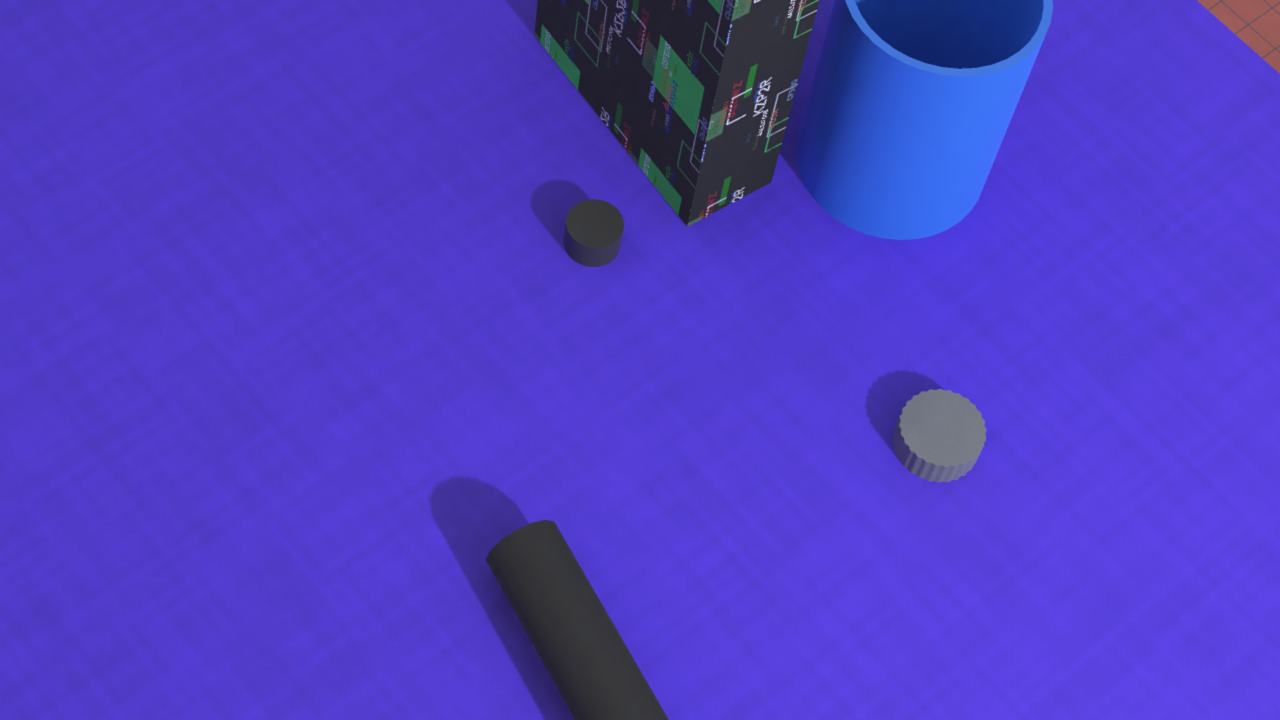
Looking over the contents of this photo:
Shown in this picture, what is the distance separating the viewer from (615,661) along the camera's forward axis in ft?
2.199

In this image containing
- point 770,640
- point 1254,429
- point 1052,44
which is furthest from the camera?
point 1052,44

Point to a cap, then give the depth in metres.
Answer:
(593,233), 0.761 metres

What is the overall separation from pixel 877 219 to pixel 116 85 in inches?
10.64

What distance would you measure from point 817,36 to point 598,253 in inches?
5.27

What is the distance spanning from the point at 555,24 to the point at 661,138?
0.213ft

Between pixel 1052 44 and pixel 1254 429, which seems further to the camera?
pixel 1052 44

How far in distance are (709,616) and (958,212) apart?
0.583ft

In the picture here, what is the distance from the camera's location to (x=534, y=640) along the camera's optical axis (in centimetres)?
68.1

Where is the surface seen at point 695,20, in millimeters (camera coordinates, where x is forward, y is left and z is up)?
(702, -17, 106)

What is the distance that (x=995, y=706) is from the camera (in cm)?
70.2

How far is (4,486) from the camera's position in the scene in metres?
0.706

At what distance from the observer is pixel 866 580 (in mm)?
720

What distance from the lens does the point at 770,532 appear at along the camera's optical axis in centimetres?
72.5

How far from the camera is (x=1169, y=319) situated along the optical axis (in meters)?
0.782

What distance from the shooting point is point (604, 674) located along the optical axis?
0.667m

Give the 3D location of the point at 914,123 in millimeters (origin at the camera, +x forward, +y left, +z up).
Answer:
(729, -89, 77)

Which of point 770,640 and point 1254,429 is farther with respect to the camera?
point 1254,429
